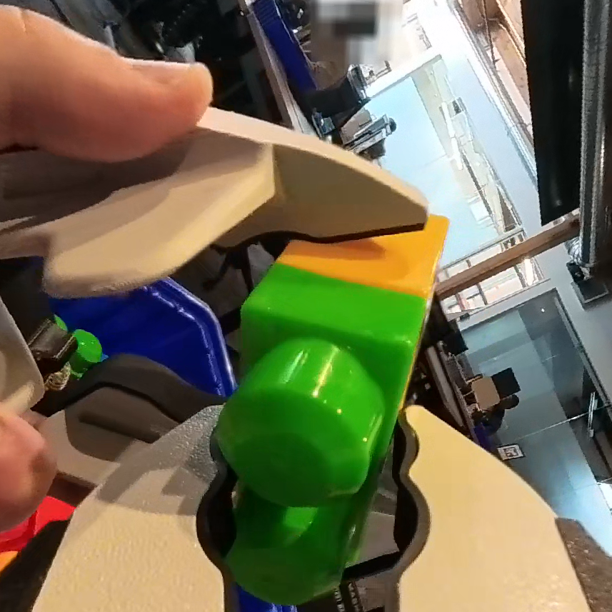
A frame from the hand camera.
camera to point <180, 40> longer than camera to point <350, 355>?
yes
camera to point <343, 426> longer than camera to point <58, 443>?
no
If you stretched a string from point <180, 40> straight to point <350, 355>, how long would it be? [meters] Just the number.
4.22
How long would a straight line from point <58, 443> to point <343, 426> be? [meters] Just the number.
0.10
